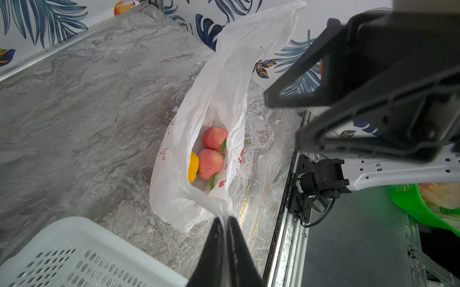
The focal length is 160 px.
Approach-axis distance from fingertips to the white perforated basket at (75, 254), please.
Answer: Still 9.1 centimeters.
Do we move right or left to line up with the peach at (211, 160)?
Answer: Left, judging by the image.
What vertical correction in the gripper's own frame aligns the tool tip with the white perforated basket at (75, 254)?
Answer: Shift 19.6 centimeters down.
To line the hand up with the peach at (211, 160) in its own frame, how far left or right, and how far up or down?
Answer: It's 3.4 centimeters left and 12.2 centimeters down.
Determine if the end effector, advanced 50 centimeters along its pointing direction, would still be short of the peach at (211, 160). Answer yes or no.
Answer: No.
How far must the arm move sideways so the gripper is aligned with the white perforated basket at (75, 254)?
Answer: Just about 24.8 centimeters left.
